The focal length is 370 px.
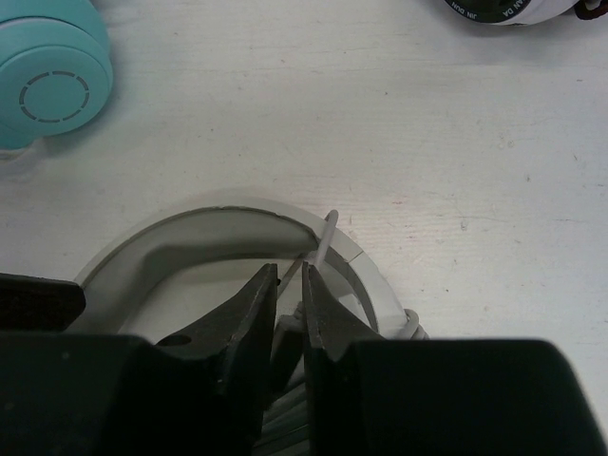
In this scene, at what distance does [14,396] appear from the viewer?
0.101 ft

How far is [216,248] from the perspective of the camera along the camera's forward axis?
0.617 ft

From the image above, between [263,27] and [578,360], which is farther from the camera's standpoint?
[263,27]

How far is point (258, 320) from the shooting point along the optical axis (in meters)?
0.09

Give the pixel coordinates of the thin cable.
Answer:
(326,233)

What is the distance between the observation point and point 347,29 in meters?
0.23

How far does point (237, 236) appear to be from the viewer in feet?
0.60

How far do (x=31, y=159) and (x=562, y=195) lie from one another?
0.33m

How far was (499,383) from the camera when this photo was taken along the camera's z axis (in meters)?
0.03

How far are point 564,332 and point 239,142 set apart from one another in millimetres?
219

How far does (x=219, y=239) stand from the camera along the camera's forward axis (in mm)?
184

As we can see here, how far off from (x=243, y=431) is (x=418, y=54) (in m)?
0.23

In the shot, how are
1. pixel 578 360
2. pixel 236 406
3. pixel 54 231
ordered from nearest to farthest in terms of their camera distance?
pixel 236 406 < pixel 578 360 < pixel 54 231

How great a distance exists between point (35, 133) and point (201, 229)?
113mm

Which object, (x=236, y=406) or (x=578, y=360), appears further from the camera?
(x=578, y=360)

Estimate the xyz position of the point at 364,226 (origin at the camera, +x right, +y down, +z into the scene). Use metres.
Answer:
(0.035, -0.004, 0.220)

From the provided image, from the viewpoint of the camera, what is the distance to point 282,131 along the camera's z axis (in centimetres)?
22.8

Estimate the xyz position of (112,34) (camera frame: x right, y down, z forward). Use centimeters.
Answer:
(-12.5, -13.0, 24.0)
